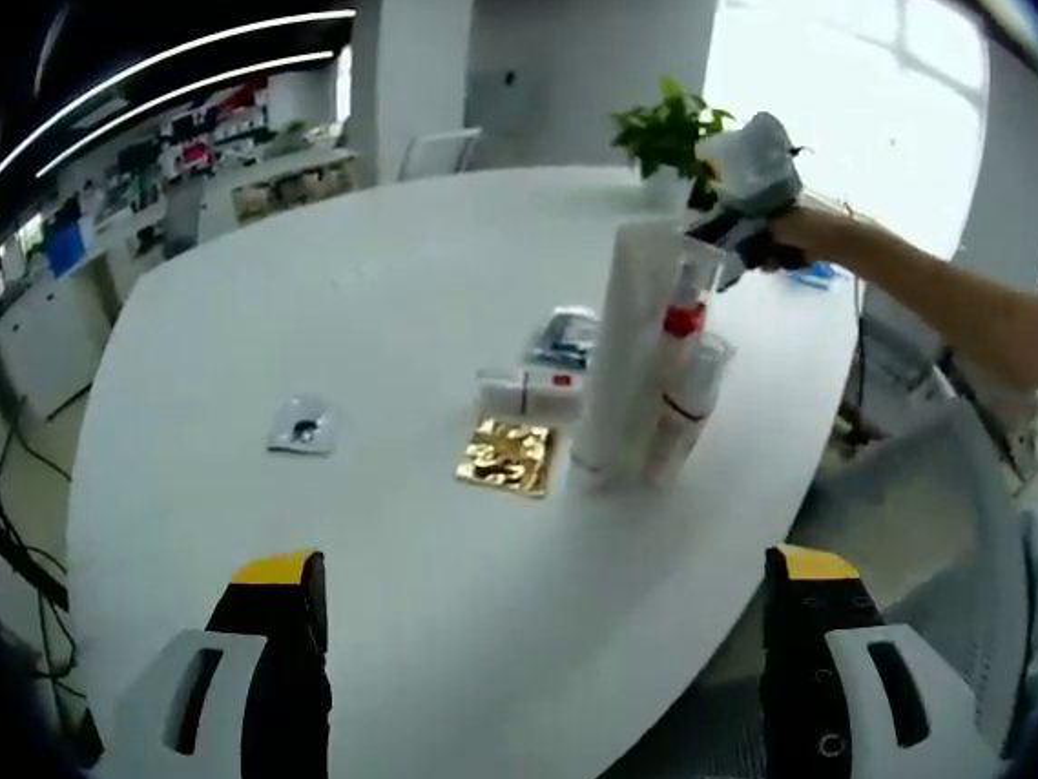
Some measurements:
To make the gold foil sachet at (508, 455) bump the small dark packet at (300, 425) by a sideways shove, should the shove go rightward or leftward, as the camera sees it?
leftward
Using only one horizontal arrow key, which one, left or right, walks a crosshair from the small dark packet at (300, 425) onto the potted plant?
right
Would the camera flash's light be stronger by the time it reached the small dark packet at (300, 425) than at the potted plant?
yes
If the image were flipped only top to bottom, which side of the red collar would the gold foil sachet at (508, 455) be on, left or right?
left
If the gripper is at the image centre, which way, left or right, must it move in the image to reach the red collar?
right
